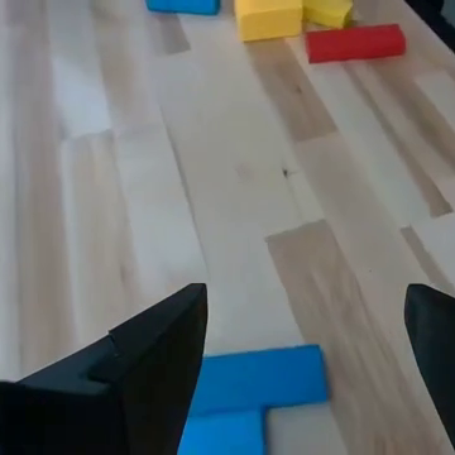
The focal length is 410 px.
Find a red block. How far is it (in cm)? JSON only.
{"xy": [376, 42], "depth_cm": 37.1}
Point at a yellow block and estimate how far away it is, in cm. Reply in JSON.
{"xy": [272, 20], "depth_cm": 38.6}
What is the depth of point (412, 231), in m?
0.28
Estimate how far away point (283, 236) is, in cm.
28.3
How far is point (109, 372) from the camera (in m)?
0.06
